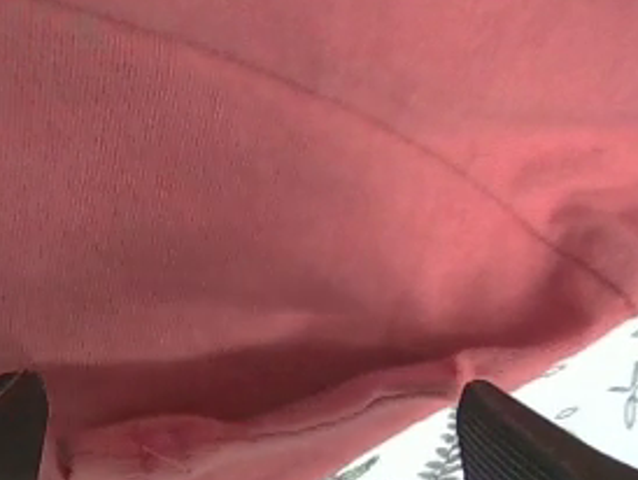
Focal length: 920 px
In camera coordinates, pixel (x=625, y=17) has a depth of 0.150 m.
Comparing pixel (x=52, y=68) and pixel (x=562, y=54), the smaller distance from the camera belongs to pixel (x=52, y=68).
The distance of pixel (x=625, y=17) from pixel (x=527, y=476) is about 0.079 m.
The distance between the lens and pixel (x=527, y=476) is 0.109 m.
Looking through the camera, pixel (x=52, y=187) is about 0.135 m away.
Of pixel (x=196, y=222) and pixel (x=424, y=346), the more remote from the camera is pixel (x=424, y=346).
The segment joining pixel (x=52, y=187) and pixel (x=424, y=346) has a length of 0.076 m.
